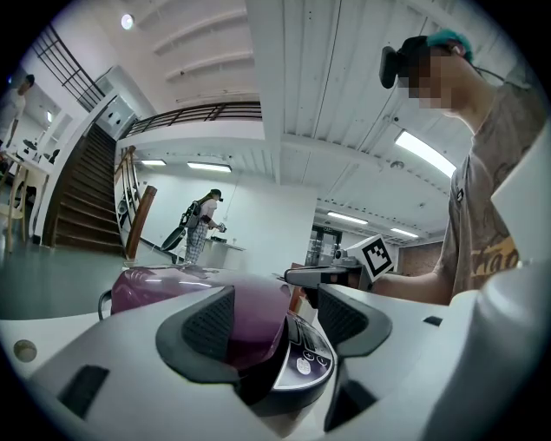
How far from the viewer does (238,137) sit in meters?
1.864

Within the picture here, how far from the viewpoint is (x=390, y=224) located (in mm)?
3570

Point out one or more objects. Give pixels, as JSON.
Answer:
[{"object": "panel", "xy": [306, 353]}]

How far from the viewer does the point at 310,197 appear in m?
3.016

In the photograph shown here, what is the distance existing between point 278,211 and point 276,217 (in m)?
0.147

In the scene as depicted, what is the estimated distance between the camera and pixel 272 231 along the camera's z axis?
2835mm

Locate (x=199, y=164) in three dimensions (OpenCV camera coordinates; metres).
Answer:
(-1.713, -1.264, 2.585)

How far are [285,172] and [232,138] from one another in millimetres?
1393

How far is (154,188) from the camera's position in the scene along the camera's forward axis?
5.795 feet

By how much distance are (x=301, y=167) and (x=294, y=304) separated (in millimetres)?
2797

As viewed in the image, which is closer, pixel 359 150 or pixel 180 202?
pixel 359 150

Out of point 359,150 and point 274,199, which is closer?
point 359,150

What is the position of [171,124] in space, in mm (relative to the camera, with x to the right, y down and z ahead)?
(-2696, -2503, 2419)

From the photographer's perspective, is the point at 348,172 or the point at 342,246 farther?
the point at 342,246

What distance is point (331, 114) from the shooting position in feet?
4.460

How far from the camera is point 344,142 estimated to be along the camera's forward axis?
1.735 m

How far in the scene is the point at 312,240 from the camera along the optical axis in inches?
213.60

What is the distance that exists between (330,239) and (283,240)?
344.6cm
